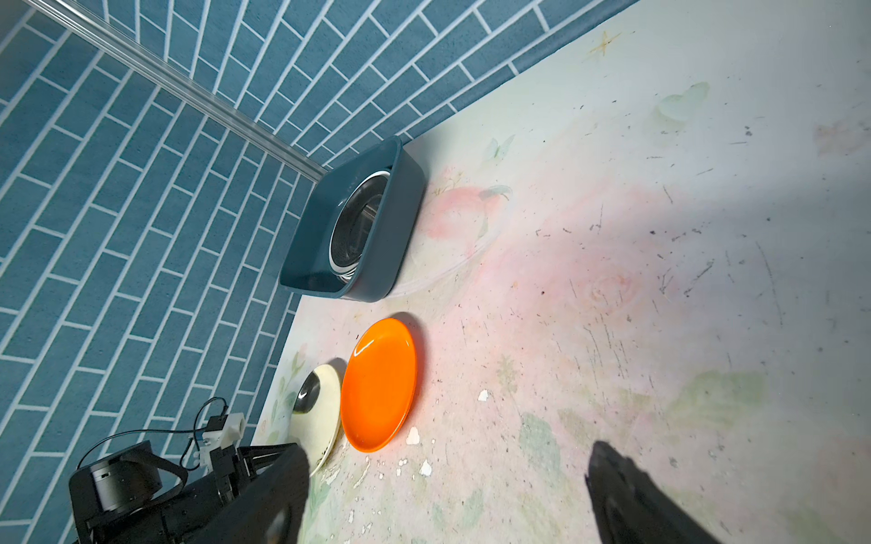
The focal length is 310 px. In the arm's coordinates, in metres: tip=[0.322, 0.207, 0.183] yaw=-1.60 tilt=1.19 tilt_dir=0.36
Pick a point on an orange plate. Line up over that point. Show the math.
Orange plate: pixel (379, 382)
Going straight down, the gripper lands at: (620, 476)
Error right in the image: about -0.261 m
Error up in the image: about 0.107 m
Image right, in the arm's axes = (cos(yaw), sin(yaw)) = (cos(-1.60), sin(-1.60)) = (-0.029, -1.000)
Image up, in the arm's axes = (-sin(yaw), cos(yaw)) = (1.000, -0.029)
Move = error right * image right + error up * image up = -0.261 * (-0.029, -1.000) + 0.107 * (1.000, -0.029) = (0.115, 0.258) m
New position = tip + move = (0.322, 0.207) + (0.115, 0.258) = (0.437, 0.465) m
Distance to move = sqrt(0.115^2 + 0.258^2) = 0.282 m
Lined up before the move (within 0.02 m)? 0.282 >= 0.02, so no
